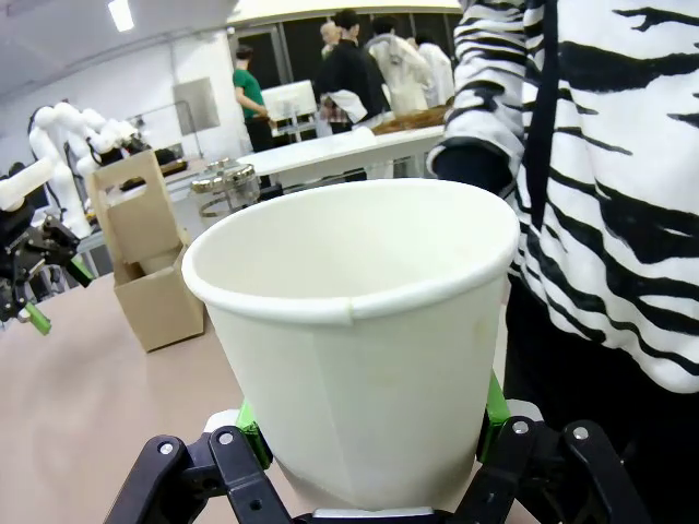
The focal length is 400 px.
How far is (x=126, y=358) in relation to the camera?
0.439 m

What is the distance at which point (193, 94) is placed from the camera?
5457mm

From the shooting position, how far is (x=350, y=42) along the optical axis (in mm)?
2633

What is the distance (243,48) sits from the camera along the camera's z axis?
12.240ft

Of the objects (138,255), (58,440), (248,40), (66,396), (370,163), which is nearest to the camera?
(58,440)

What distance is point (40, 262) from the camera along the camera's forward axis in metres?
0.370

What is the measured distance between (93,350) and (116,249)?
0.150 m

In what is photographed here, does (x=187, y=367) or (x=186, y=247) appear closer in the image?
(x=187, y=367)

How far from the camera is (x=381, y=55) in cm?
287.7

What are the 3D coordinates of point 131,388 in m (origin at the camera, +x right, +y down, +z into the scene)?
(-0.242, 0.131, 0.383)

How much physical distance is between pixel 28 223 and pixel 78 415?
0.223 metres

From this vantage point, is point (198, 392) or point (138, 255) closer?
point (198, 392)

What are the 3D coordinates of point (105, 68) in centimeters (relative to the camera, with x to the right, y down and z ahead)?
(-373.5, -308.7, 470.8)

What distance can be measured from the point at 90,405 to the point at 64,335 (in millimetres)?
238

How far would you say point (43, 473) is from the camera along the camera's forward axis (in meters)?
0.268

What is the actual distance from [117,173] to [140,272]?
6.13 inches

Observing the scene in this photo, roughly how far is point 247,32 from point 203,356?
21.658 ft

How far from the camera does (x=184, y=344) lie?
44.8 centimetres

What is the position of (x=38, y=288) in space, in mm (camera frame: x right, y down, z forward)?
(-1695, 101, 1698)

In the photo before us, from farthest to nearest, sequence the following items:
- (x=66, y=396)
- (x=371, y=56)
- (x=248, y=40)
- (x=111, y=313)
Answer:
(x=248, y=40)
(x=371, y=56)
(x=111, y=313)
(x=66, y=396)

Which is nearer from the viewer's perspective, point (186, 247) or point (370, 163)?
point (186, 247)

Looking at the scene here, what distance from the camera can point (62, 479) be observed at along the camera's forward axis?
0.263 metres

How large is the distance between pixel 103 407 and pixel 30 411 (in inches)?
5.24
